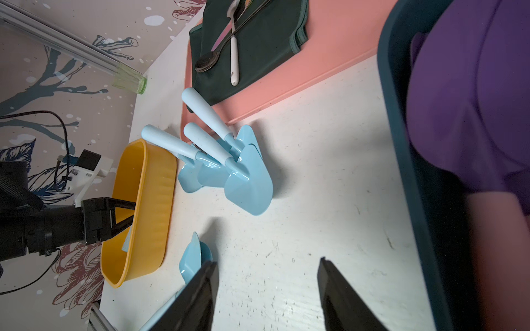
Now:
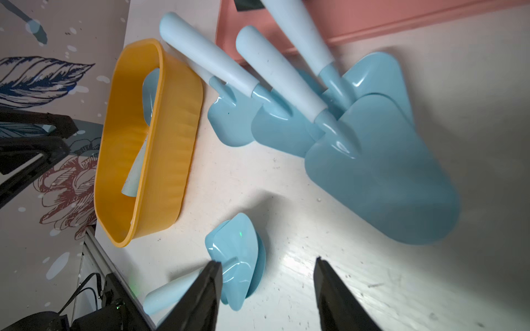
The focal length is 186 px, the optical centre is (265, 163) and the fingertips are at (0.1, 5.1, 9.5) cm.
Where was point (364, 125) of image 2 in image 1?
[247, 160]
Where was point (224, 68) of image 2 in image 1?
[178, 147]
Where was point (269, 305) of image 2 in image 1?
[221, 300]
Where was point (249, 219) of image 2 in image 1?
[197, 236]
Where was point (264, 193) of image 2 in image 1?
[212, 218]
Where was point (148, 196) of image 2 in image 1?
[138, 240]
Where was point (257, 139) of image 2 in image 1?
[201, 183]
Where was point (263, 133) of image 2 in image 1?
[204, 178]
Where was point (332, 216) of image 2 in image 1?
[246, 219]
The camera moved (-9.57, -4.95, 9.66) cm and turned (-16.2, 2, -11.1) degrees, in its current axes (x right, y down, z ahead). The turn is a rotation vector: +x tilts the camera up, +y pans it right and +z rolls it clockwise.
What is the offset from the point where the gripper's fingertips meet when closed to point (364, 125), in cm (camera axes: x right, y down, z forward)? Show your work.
Same point in image 1: (247, 160)
Lens distortion: small
Without the rotation = (247, 160) rotated by (16.2, -2, 11.1) degrees = (246, 102)
Shift in x = 246 - 364 = -118 px
Pixels from centre = 246 - 265 = -19 px
Depth = (focal length * move right - pixels from centre * move ahead) / shift = (186 * (-9.57) - (-19) * 9.66) / (-118) = (-1780.02 - (-183.54)) / (-118) = -1596.48 / (-118) = 13.5 cm
Right of the camera ~ 7.1 cm
Down from the camera ~ -2.6 cm
From the fingertips = (right, down, depth) - fingertips = (7.1, -2.6, 13.5) - (0.1, 5.1, 9.5) = (7.0, -7.7, 4.0) cm
Would the fingertips close on that exact spot? no
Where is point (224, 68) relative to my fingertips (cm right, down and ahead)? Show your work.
Same point in image 1: (178, 147)
Lens distortion: small
Without the rotation = (178, 147) rotated by (16.2, -2, 11.1) degrees = (173, 71)
Shift in x = 173 - 224 = -51 px
Pixels from centre = 173 - 265 = -92 px
Depth = (focal length * move right - pixels from centre * move ahead) / shift = (186 * (-9.57) - (-92) * 9.66) / (-51) = (-1780.02 - (-888.72)) / (-51) = -891.3 / (-51) = 17.5 cm
Right of the camera ~ -3.9 cm
Down from the camera ~ -8.3 cm
From the fingertips = (right, down, depth) - fingertips = (-3.9, -8.3, 17.5) - (0.1, 5.1, 9.5) = (-4.0, -13.4, 8.0) cm
Would the fingertips close on that exact spot? no
